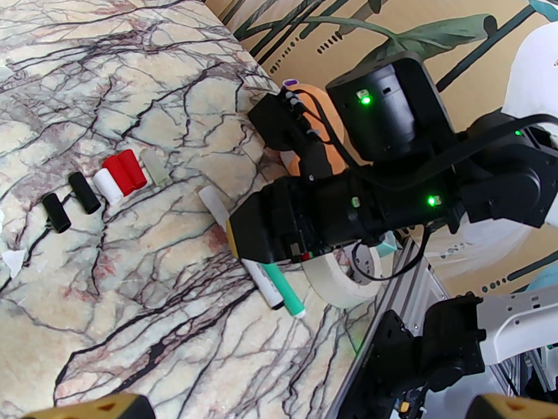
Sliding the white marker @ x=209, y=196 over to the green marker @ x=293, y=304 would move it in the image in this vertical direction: down.
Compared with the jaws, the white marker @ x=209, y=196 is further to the left in the image.
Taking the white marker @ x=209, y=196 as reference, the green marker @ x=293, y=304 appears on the right side in the photo.
